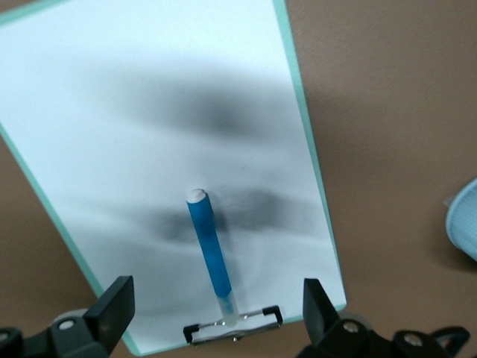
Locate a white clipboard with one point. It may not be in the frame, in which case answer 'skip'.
[150, 112]
